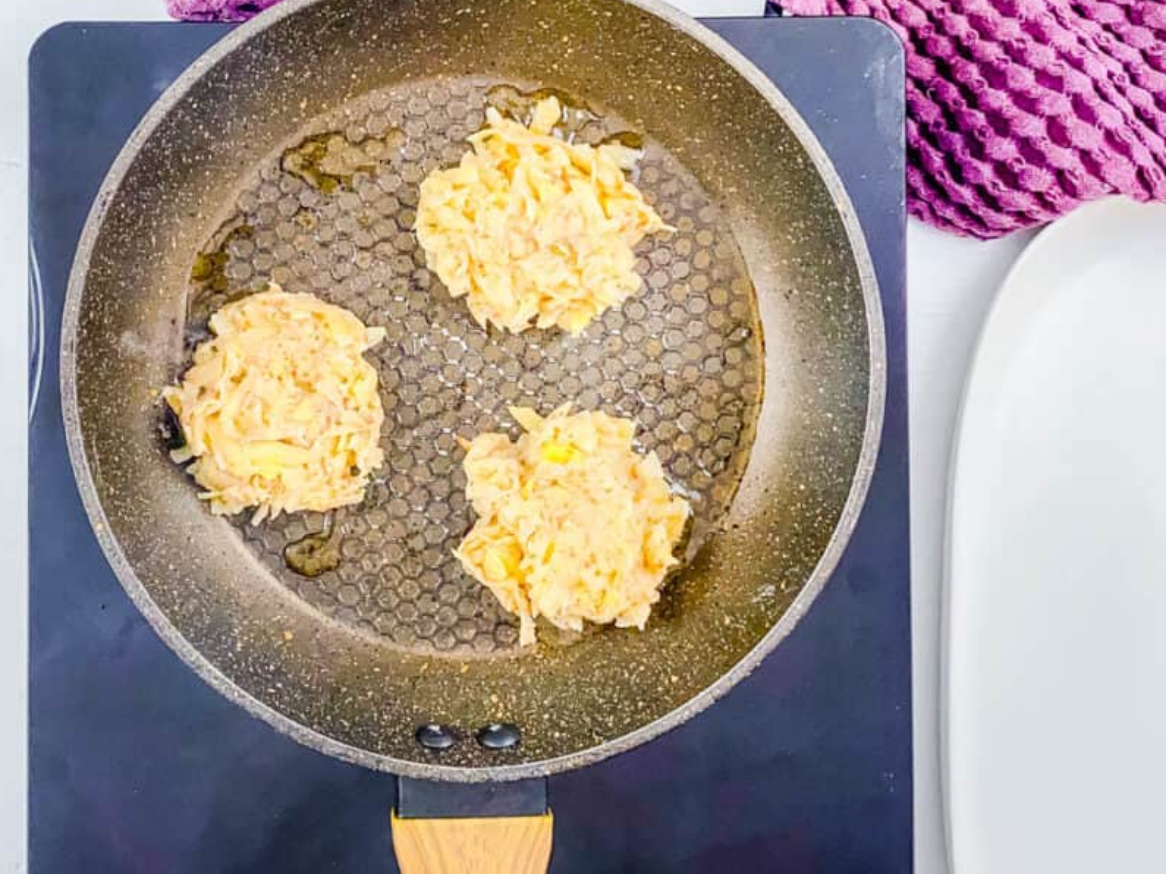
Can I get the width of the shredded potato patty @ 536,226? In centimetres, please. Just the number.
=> 8.1
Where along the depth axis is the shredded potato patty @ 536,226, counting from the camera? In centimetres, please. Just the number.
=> 70.4
